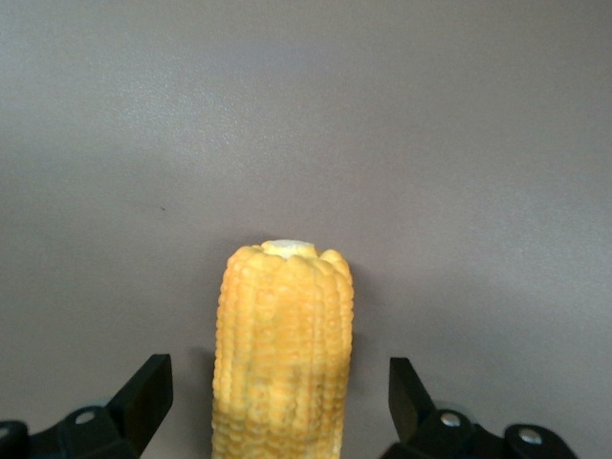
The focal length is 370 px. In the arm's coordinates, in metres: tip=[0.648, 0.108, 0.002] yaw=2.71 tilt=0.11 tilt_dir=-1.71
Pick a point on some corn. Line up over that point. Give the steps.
Corn: pixel (285, 300)
Going straight down, the gripper lands at: (284, 365)
Error right in the picture ≈ 0.004 m
Error up in the picture ≈ 0.036 m
Picture right, in the arm's axes = (cos(yaw), sin(yaw)) = (cos(2.71), sin(2.71)) = (-0.908, 0.418)
Picture up, in the arm's axes = (-sin(yaw), cos(yaw)) = (-0.418, -0.908)
Move = error right * picture right + error up * picture up = 0.004 * (-0.908, 0.418) + 0.036 * (-0.418, -0.908) = (-0.019, -0.031) m
Target = tip + move = (0.648, 0.108) + (-0.019, -0.031) = (0.629, 0.077) m
Length of the move = sqrt((-0.019)^2 + (-0.031)^2) = 0.036 m
Already lined up (within 0.02 m)? 0.036 >= 0.02, so no
